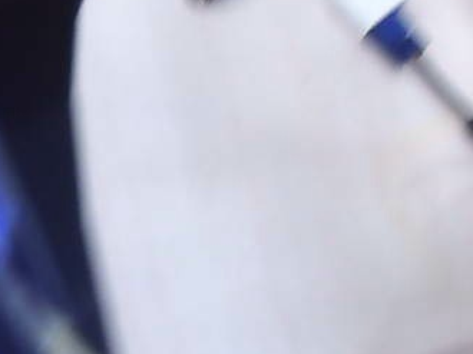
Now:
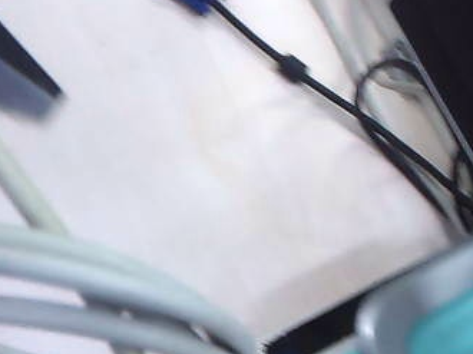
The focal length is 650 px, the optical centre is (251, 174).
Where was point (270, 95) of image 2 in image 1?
[453, 154]
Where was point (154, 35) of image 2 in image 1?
[350, 80]
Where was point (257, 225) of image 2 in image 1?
[426, 282]
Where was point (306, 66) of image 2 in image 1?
out of view
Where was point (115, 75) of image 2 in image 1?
[310, 113]
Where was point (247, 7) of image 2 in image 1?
[442, 64]
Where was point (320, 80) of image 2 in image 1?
out of view
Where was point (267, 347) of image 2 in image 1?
out of view
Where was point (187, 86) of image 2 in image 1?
[375, 133]
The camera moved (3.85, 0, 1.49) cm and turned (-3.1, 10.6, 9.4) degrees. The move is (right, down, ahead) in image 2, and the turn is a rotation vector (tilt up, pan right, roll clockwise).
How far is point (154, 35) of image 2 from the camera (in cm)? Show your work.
Match in image 1: (350, 80)
Lens distortion: small
Corrected for the turn = (350, 80) rotated by (3.1, -10.6, -9.4) degrees = (210, 40)
Parallax in x = 210 − 154 = 56 px
Pixels from centre = 210 − 251 = -41 px
Depth = (focal length × move right − pixels from centre × move ahead) ÷ parallax = (650 × 3.85 − (-41) × 1.49) ÷ 56 = (2502.5 − (-61.09)) ÷ 56 = 2563.59 ÷ 56 = 45.8 cm
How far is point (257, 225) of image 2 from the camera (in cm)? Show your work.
Match in image 1: (426, 282)
Lens distortion: small
Corrected for the turn = (426, 282) rotated by (3.1, -10.6, -9.4) degrees = (313, 224)
Parallax in x = 313 − 257 = 56 px
Pixels from centre = 313 − 251 = 62 px
Depth = (focal length × move right − pixels from centre × move ahead) ÷ parallax = (650 × 3.85 − 62 × 1.49) ÷ 56 = (2502.5 − 92.38) ÷ 56 = 2410.12 ÷ 56 = 43.0 cm
